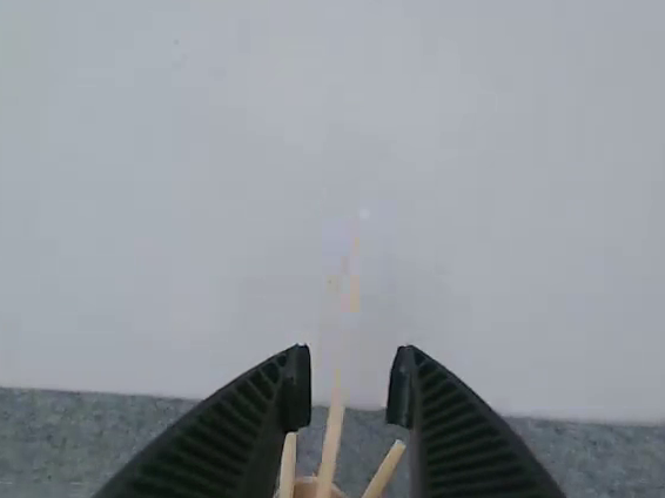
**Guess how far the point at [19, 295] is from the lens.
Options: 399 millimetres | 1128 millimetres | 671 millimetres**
399 millimetres

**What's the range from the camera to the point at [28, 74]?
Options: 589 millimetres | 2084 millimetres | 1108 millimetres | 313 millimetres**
313 millimetres

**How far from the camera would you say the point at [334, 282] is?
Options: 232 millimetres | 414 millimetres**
414 millimetres

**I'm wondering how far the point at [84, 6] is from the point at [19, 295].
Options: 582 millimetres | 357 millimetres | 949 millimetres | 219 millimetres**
219 millimetres

